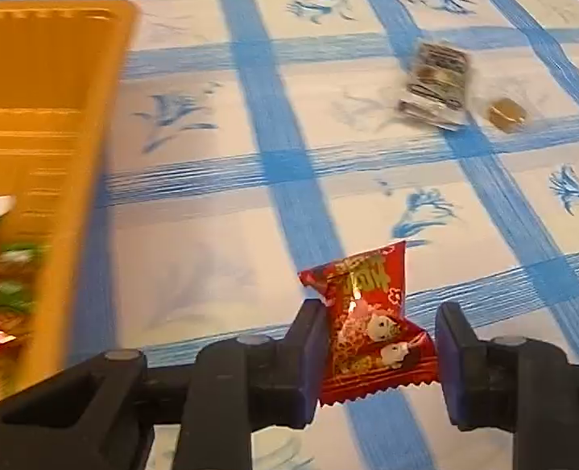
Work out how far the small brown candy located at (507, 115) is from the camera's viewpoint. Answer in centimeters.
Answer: 37.0
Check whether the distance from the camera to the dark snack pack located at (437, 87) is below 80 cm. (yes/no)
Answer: Yes.
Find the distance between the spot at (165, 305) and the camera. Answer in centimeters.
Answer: 27.8
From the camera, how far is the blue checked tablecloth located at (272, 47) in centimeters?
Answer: 41.2
